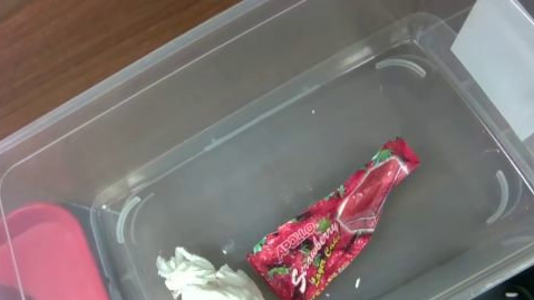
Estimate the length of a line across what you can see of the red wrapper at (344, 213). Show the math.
Real span ≈ 13.5 cm
Endpoints: (271, 287), (409, 149)
Span in pixels = √((409 − 271)² + (287 − 149)²) = 195 px
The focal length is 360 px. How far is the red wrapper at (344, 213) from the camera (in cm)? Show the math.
Distance from the camera = focal length × real span / span in pixels = 360 × 13.5 / 195 = 24.9 cm
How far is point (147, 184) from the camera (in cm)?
28.8
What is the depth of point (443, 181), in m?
0.257
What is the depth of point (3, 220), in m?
0.200
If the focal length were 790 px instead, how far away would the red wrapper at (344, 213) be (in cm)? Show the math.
Distance from the camera = focal length × real span / span in pixels = 790 × 13.5 / 195 = 54.7 cm
